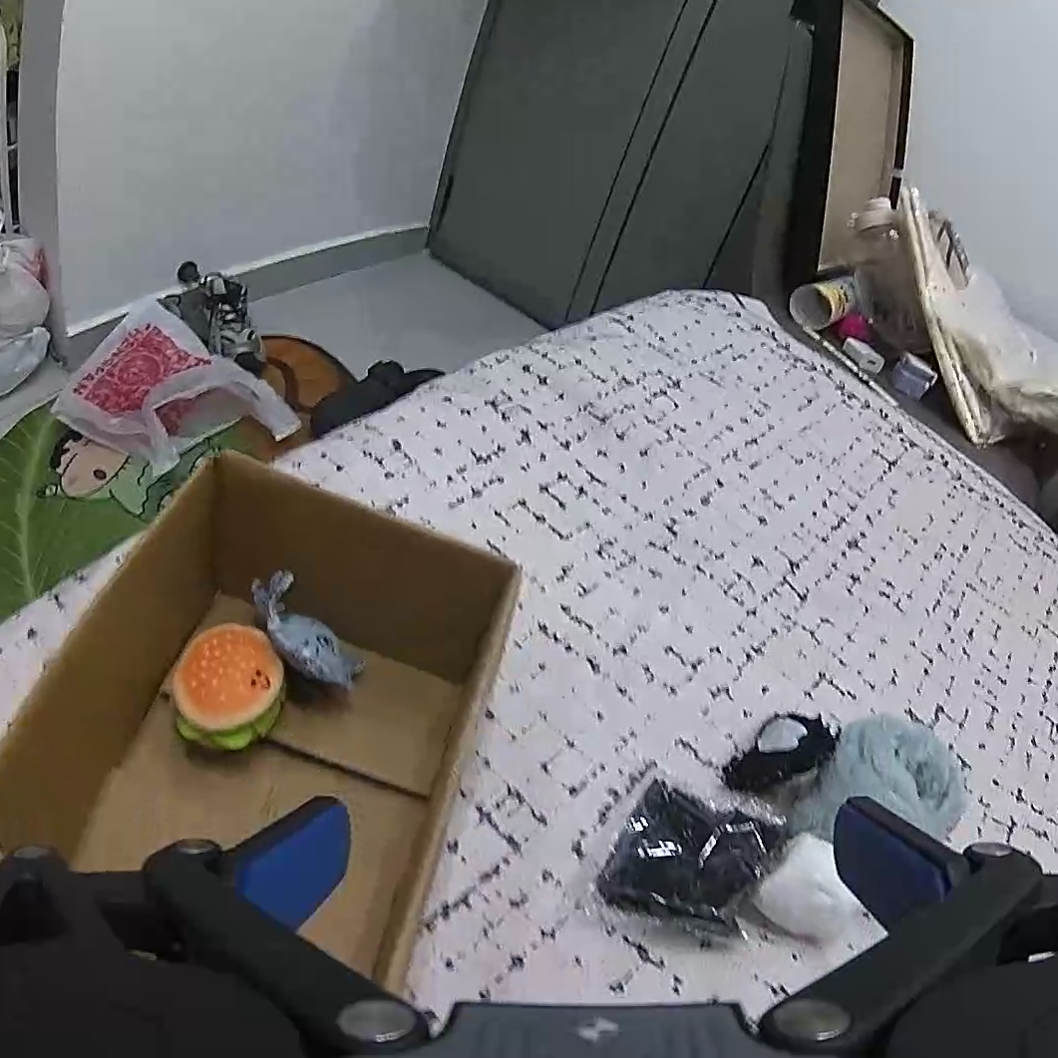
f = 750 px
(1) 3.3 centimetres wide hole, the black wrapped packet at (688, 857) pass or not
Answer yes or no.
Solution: no
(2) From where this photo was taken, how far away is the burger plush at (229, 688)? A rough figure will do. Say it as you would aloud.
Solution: twenty-nine centimetres
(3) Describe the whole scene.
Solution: A gripper with blue-tipped fingers is held over a surface covered in white fabric with dark markings. An open cardboard box on the left holds a toy burger and a grey-blue item, while a small group of soft and wrapped items lies on the right. Behind are a pale wall, dark grey panels, a plastic bag on the floor and some clutter.
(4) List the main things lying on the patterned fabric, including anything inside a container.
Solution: Cardboard box, toy burger, grey-blue wrapped item, black plastic packet, black fuzzy item, pale blue fluffy item, white soft item
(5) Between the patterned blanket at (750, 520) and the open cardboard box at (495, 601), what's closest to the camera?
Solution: the open cardboard box
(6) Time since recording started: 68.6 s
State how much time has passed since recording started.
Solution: 68.6 s have passed since recording started.
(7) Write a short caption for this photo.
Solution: A two-fingered gripper hovers over a patterned sheet with an open cardboard box and a few small soft items on it.
